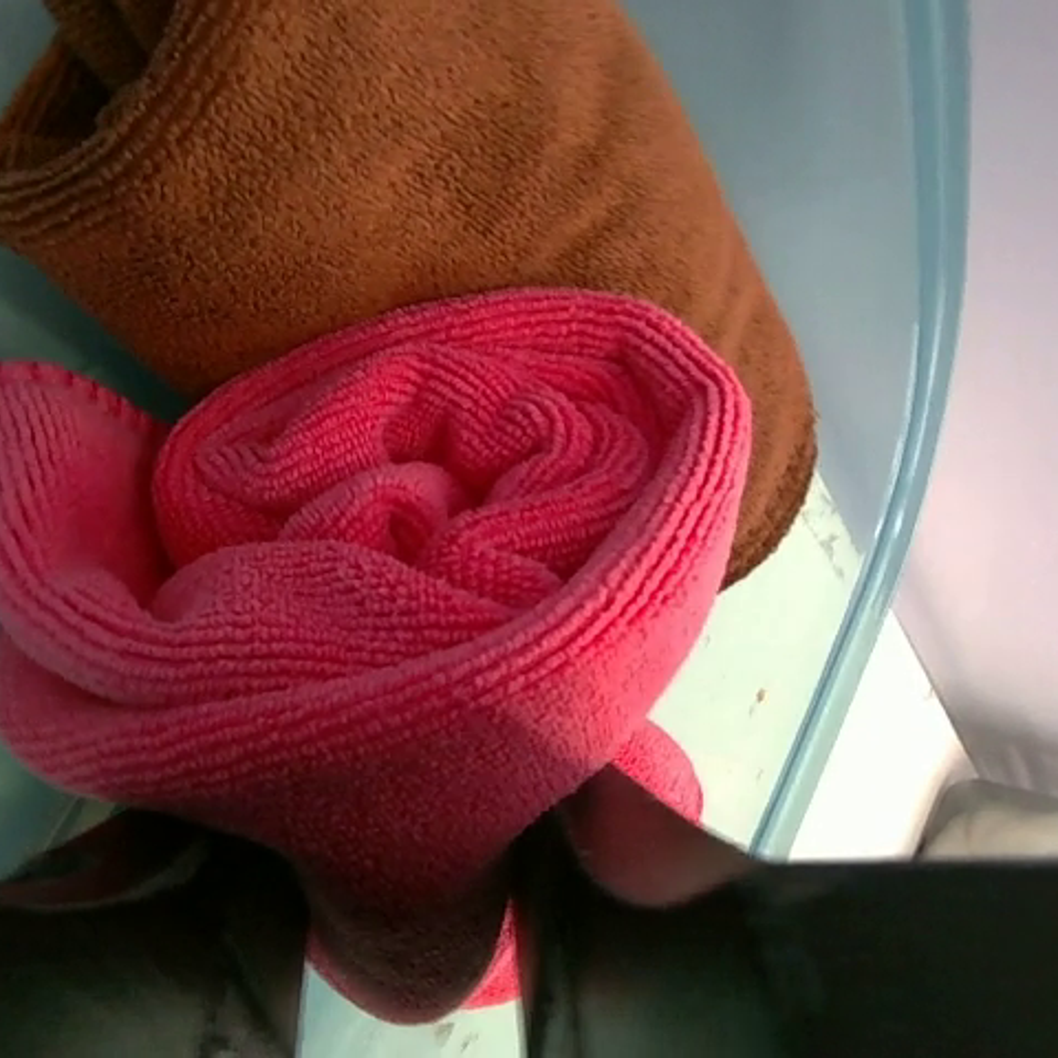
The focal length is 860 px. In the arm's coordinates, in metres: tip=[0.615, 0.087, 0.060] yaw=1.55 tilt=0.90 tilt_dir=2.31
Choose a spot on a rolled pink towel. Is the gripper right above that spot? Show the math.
Rolled pink towel: pixel (408, 574)
Spot straight below the gripper: (282, 610)
Offset right in the image ≈ -0.035 m (measured parallel to the ground, though from here the point appears right of the landing spot)
Offset up in the image ≈ 0.035 m
Image right, in the arm's axes = (cos(yaw), sin(yaw)) = (cos(1.55), sin(1.55)) = (0.021, 1.000)
Image up, in the arm's axes = (-sin(yaw), cos(yaw)) = (-1.000, 0.021)
Move = offset right × image right + offset up × image up = -0.035 × (0.021, 1.000) + 0.035 × (-1.000, 0.021) = (-0.036, -0.034) m
New position = tip + move = (0.615, 0.087) + (-0.036, -0.034) = (0.579, 0.053) m
Length of the move = √((-0.036)² + (-0.034)²) = 0.050 m
Lined up (within 0.02 m)? 0.050 ≥ 0.02, so no
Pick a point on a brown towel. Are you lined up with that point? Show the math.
Brown towel: pixel (386, 155)
Spot straight below the gripper: (282, 610)
Offset right in the image ≈ -0.021 m (measured parallel to the ground, though from here the point appears right of the landing spot)
Offset up in the image ≈ 0.079 m
Image right, in the arm's axes = (cos(yaw), sin(yaw)) = (cos(1.55), sin(1.55)) = (0.021, 1.000)
Image up, in the arm's axes = (-sin(yaw), cos(yaw)) = (-1.000, 0.021)
Move = offset right × image right + offset up × image up = -0.021 × (0.021, 1.000) + 0.079 × (-1.000, 0.021) = (-0.079, -0.019) m
New position = tip + move = (0.615, 0.087) + (-0.079, -0.019) = (0.536, 0.068) m
Length of the move = √((-0.079)² + (-0.019)²) = 0.081 m
Lined up (within 0.02 m)? 0.081 ≥ 0.02, so no
